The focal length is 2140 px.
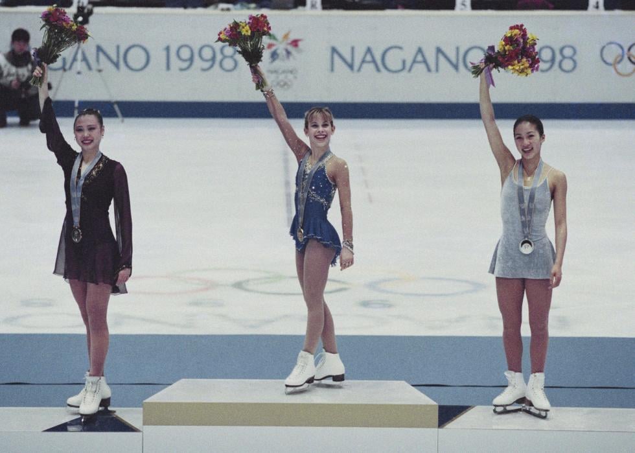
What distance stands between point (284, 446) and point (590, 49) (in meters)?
28.0

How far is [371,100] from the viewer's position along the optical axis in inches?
1410

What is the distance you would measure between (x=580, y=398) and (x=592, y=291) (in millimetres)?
4320

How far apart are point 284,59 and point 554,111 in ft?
15.2

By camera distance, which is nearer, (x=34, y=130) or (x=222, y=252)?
(x=222, y=252)

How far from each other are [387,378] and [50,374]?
5.01 feet

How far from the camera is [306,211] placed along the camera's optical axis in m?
8.18

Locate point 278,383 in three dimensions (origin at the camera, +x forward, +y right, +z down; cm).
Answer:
(832, -15, 61)

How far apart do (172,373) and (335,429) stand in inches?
87.0

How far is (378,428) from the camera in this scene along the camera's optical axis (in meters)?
7.66

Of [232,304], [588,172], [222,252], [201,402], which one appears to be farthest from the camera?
[588,172]

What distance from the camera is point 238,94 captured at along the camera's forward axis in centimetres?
3562

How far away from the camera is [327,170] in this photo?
812 cm

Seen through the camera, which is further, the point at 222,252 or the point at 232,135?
the point at 232,135

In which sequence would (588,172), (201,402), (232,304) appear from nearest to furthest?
1. (201,402)
2. (232,304)
3. (588,172)

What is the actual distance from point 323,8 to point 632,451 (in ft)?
92.9

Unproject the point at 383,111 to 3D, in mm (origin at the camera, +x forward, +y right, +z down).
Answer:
(36062, 1110, -1935)

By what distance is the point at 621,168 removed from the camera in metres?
24.8

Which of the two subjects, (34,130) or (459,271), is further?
(34,130)

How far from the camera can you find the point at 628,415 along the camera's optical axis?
7980mm

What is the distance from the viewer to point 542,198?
7852 mm

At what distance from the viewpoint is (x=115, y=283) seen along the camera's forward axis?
314 inches

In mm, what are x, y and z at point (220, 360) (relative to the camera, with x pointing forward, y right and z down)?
(10219, -463, 638)
